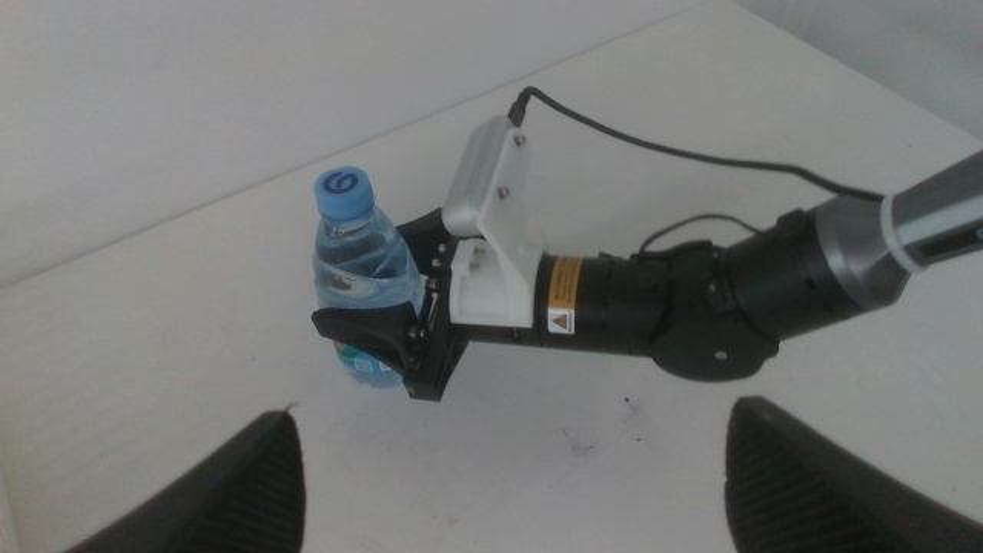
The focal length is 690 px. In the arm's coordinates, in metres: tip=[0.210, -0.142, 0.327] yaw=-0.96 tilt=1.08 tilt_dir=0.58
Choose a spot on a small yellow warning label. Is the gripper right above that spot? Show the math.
Small yellow warning label: pixel (561, 300)
Spot straight below the gripper: below the image
Error right in the image ~ 0.042 m
Error up in the image ~ 0.179 m
Image right, in the arm's axes = (cos(yaw), sin(yaw)) = (cos(-0.96), sin(-0.96)) = (0.574, -0.819)
Image up, in the arm's axes = (-sin(yaw), cos(yaw)) = (0.819, 0.574)
Move = error right * image right + error up * image up = 0.042 * (0.574, -0.819) + 0.179 * (0.819, 0.574) = (0.171, 0.068) m
New position = tip + move = (0.210, -0.142) + (0.171, 0.068) = (0.381, -0.074) m
Length of the move = sqrt(0.171**2 + 0.068**2) = 0.184 m
Lined up (within 0.02 m)? 0.184 >= 0.02, so no
